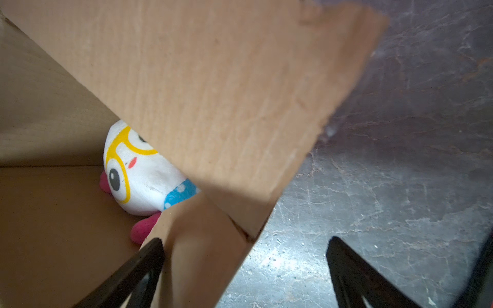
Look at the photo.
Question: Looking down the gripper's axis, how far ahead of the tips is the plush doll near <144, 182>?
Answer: 7.9 centimetres

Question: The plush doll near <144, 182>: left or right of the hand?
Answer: left

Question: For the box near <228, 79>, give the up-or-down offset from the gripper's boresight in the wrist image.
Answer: 8.2 centimetres up

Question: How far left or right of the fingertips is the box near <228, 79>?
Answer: 0.4 centimetres to the left

